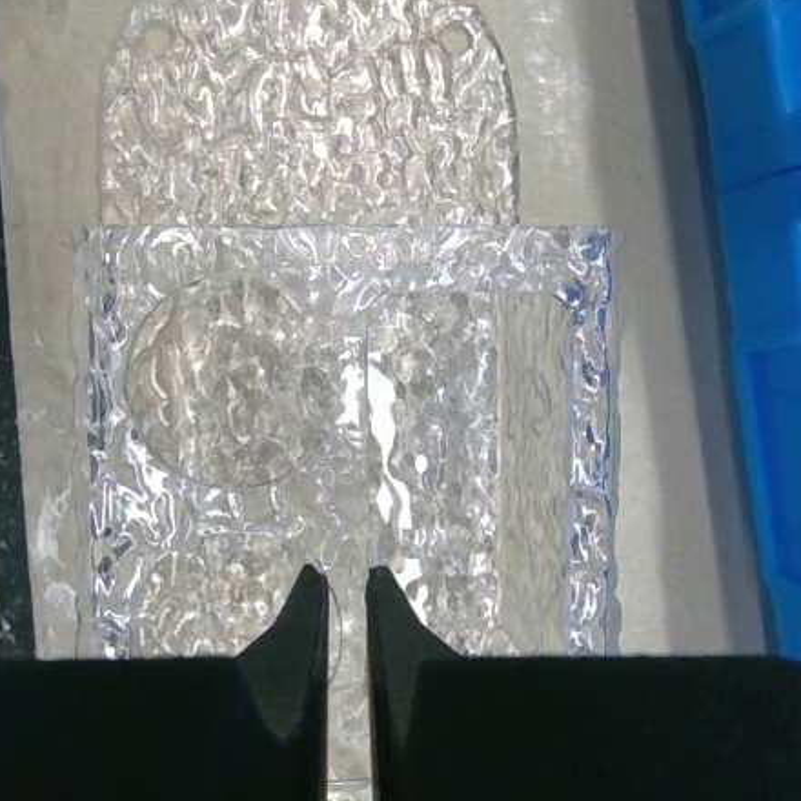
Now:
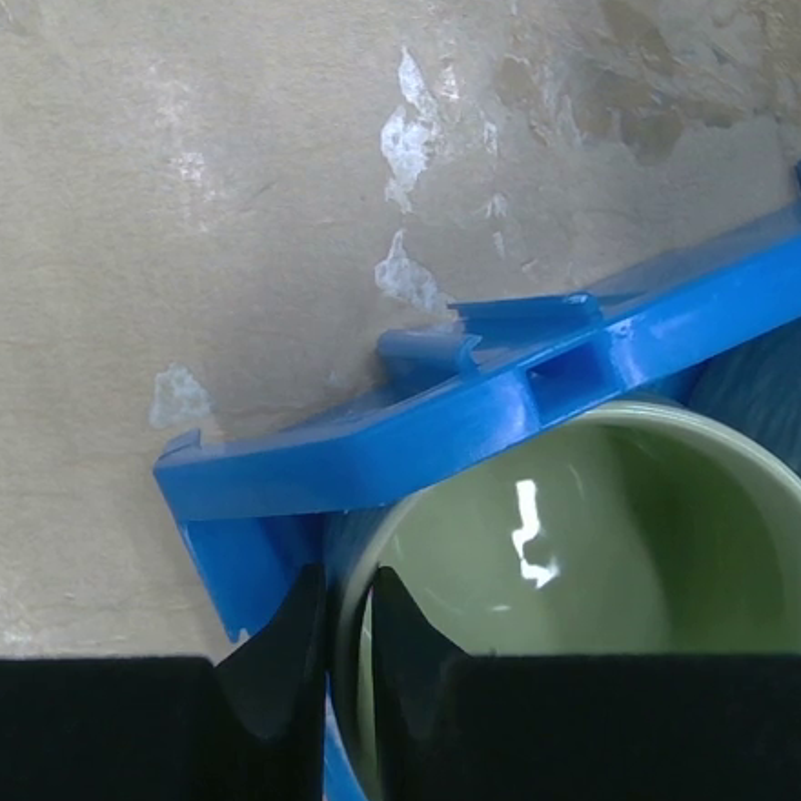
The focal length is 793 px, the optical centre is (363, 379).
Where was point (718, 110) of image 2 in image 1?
out of view
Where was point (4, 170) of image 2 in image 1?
out of view
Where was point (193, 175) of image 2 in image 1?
out of view
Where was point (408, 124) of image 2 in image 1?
out of view
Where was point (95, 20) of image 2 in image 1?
out of view
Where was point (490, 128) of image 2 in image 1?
out of view
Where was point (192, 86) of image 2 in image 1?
out of view
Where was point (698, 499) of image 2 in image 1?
out of view
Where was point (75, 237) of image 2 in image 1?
out of view
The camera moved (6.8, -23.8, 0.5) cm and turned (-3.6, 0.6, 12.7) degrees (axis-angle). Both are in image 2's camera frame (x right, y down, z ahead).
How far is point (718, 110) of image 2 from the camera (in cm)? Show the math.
Same point in image 1: out of view, so can't triangulate
Estimated depth ≈ 22.8 cm
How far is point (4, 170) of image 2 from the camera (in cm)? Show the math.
Same point in image 1: out of view, so can't triangulate
Estimated depth ≈ 20.0 cm
